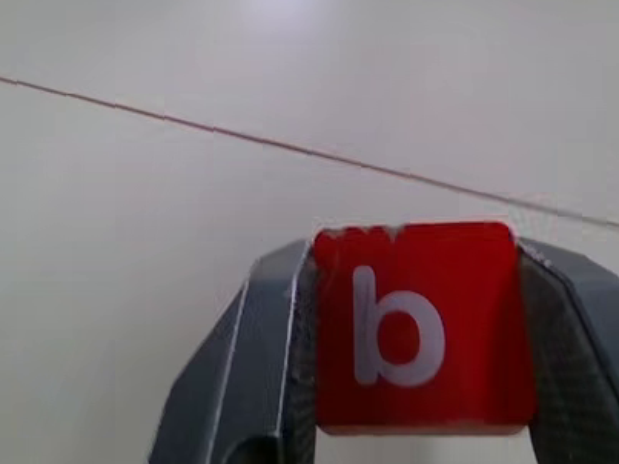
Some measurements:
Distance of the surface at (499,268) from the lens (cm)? About 9.2 cm
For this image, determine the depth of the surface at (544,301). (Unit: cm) About 8.1 cm
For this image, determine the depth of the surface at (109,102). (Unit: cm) About 20.7 cm
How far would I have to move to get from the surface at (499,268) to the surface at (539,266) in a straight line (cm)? About 0.9 cm
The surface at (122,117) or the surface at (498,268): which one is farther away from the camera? The surface at (122,117)
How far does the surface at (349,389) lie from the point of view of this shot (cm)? About 9.1 cm
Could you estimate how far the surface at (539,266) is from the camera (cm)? About 8.4 cm
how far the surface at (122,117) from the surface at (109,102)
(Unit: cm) About 1.0 cm
